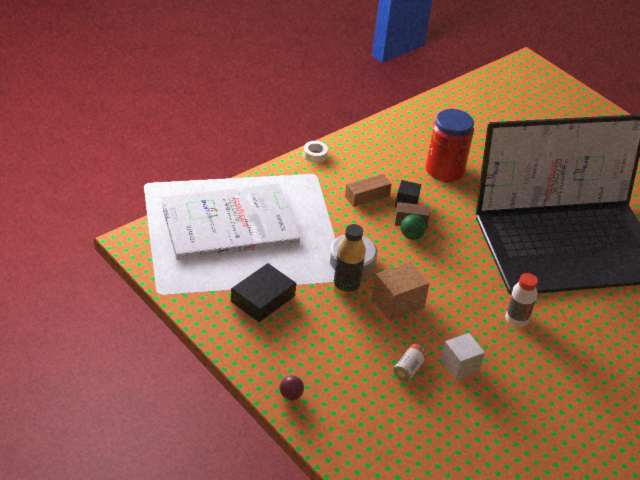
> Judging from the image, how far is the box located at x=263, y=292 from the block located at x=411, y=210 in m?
0.36 m
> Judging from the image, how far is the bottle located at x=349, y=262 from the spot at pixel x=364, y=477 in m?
0.39 m
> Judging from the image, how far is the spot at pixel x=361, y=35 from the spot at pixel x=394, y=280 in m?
2.14 m
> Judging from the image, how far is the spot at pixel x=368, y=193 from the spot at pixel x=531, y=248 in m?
0.33 m
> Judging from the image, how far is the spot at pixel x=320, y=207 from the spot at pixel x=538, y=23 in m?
2.20 m
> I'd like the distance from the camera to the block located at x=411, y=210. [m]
2.15 m
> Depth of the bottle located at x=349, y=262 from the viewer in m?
1.96 m
